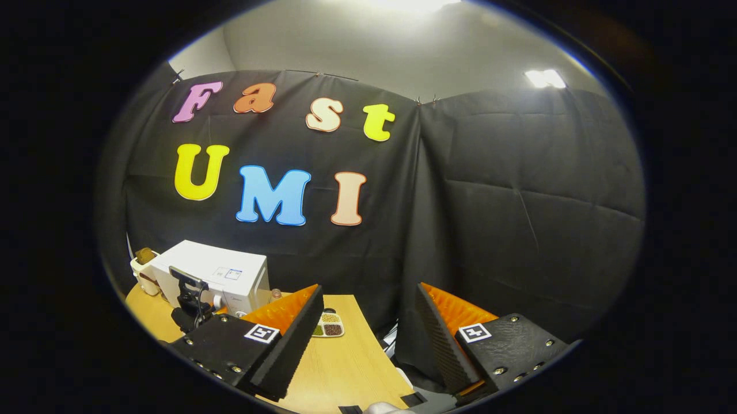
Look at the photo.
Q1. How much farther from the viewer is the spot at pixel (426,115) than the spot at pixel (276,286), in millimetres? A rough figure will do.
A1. 124

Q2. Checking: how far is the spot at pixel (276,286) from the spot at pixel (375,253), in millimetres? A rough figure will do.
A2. 593

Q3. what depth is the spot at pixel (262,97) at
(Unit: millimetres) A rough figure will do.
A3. 682

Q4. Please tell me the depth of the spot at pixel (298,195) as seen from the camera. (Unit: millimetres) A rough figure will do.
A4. 844

